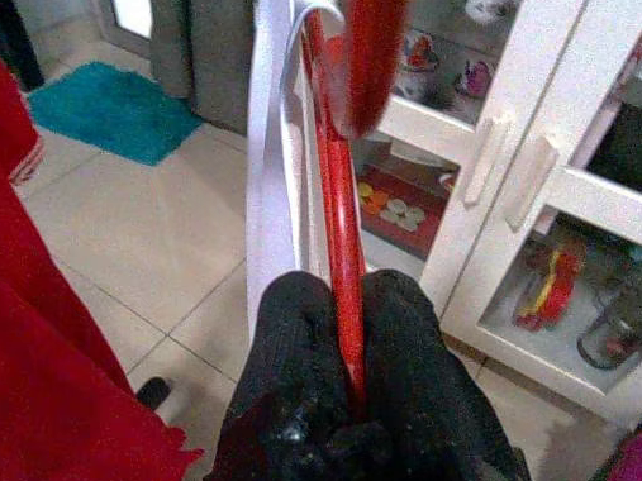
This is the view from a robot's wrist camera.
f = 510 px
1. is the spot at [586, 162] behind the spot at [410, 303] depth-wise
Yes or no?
yes
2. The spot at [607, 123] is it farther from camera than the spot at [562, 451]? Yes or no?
no
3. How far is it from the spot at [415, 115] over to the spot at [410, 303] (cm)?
~70.0 centimeters
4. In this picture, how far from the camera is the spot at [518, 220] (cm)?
~72.6 centimeters
